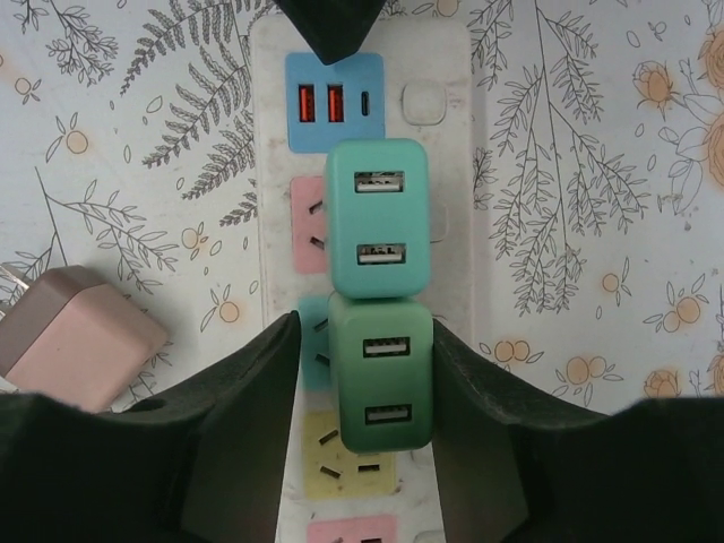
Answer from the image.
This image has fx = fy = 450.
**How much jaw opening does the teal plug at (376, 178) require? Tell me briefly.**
That'd be about 2.6 cm.

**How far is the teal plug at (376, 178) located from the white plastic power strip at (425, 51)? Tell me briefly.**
Estimated: 7.3 cm.

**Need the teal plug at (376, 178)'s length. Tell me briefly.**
Estimated 3.9 cm.

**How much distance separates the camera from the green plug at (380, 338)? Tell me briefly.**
That's 11.6 cm.

